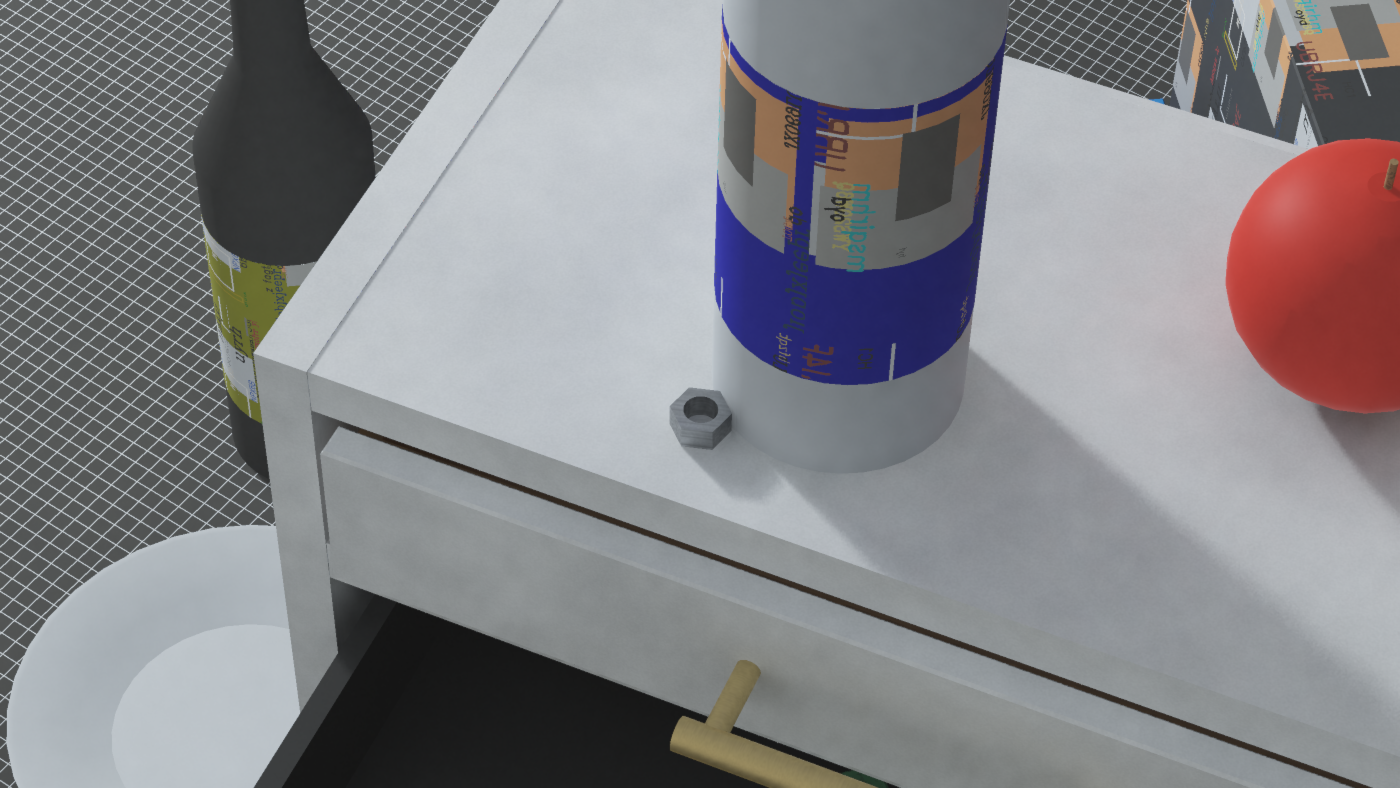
**Question:** From this vantage point, how far off is the nut at (700,406) in centimeters? Round it.
**Answer:** 99 centimetres

**Question:** From this vantage point, how far off is the surface at (757,672) in centimeters? Round it.
**Answer:** 99 centimetres

**Question:** From this vantage point, how far off is the surface at (1301,268) in centimeters? Round it.
**Answer:** 95 centimetres

**Question:** From this vantage point, how far off is the surface at (1164,130) in centimeters? Round it.
**Answer:** 107 centimetres

**Question:** From this vantage point, how far off is the surface at (355,93) in centimeters? Round it.
**Answer:** 170 centimetres

**Question:** From this vantage point, how far off is the surface at (185,173) in centimeters? Round it.
**Answer:** 166 centimetres

**Question:** depth of the surface at (253,767)
[centimeters] Round it.
**Answer:** 143 centimetres

**Question:** Depth of the surface at (1060,275) from the viewer in centimeters? Round it.
**Answer:** 103 centimetres

